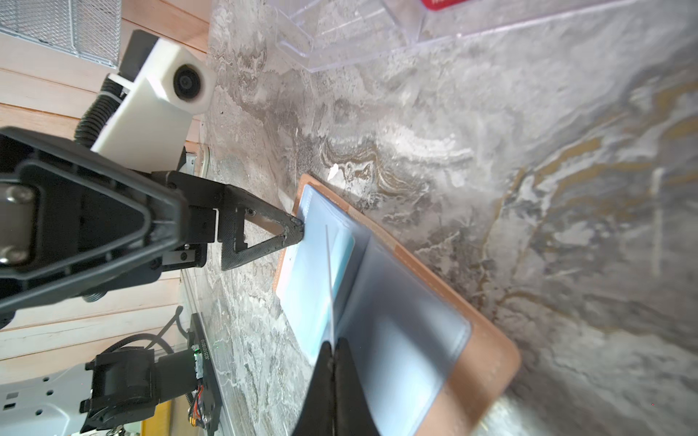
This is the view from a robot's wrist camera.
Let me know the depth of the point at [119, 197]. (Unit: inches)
Depth: 3.5 inches.
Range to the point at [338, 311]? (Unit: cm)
I'd say 14.1 centimeters.
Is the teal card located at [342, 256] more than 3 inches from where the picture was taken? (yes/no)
Yes.
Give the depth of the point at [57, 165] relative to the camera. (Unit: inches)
That's 3.6 inches.
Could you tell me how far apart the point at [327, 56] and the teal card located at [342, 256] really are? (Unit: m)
approx 0.133 meters
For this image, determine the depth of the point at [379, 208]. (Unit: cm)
Around 13.5 centimeters.
